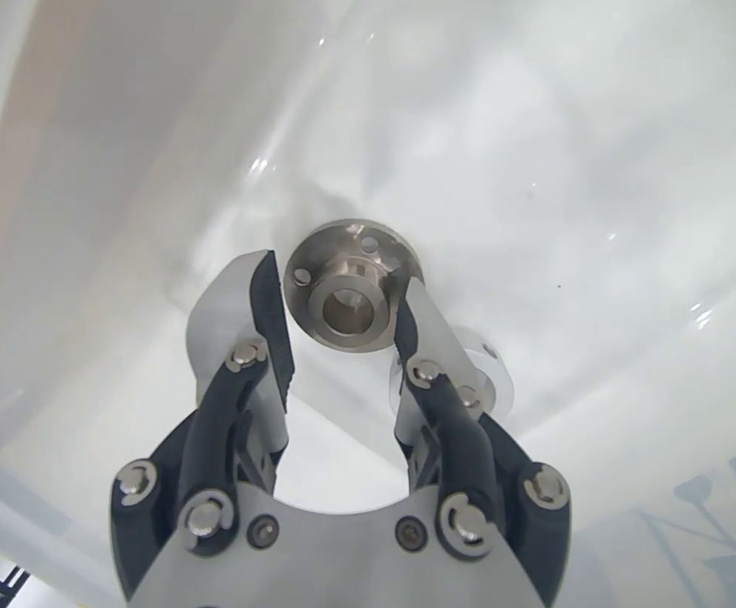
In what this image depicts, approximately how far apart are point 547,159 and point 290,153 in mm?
90

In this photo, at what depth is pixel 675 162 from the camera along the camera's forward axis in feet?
0.411

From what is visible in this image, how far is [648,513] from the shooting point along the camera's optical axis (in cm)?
20.0

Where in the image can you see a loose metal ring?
[494, 377]

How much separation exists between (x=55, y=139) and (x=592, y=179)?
20.9cm

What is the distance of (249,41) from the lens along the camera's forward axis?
0.357 feet

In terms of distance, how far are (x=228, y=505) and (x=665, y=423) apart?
19.7 cm

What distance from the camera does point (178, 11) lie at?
105 millimetres

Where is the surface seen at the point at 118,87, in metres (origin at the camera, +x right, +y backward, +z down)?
(-0.093, -0.115, -0.081)

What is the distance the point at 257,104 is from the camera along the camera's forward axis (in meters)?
0.117

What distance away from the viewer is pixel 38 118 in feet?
0.392

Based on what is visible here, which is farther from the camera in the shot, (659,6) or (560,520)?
(659,6)

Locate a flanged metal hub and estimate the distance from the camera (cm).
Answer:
(350, 298), 13.2 cm

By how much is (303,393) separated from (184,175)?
0.116 m

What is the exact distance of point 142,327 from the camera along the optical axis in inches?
6.56

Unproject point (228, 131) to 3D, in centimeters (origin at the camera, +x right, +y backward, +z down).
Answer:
(-5.1, -12.2, -6.4)

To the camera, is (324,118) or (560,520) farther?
(324,118)

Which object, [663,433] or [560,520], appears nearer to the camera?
[560,520]

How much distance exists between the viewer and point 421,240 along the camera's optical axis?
0.465 ft
